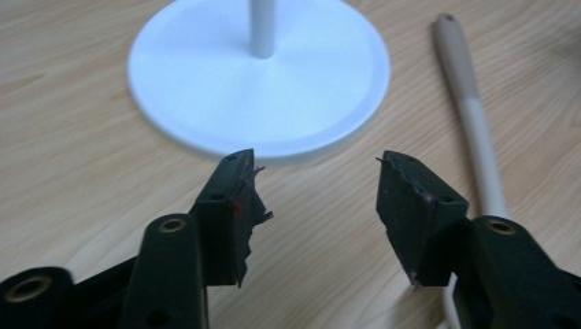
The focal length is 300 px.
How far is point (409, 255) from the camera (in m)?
0.082
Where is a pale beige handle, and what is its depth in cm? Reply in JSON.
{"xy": [448, 34], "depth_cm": 26.6}
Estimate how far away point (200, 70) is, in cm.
23.4
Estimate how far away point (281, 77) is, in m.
0.235
